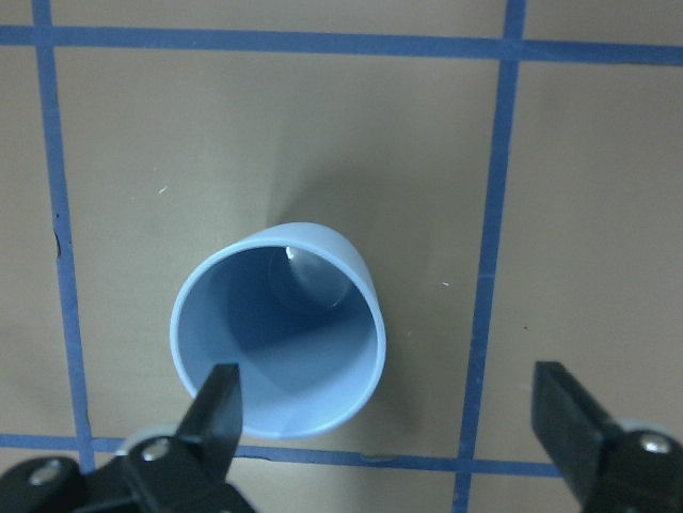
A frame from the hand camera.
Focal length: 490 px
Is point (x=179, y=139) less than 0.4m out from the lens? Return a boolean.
True

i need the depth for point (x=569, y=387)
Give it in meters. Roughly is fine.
0.12m from the camera.

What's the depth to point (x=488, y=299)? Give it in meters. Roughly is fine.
0.29m, roughly.

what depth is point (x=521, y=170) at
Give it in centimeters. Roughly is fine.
28cm, roughly.

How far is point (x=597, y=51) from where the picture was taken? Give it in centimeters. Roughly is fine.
Point (x=597, y=51) sits about 26cm away.

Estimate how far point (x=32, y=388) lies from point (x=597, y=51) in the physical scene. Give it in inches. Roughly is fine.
~15in

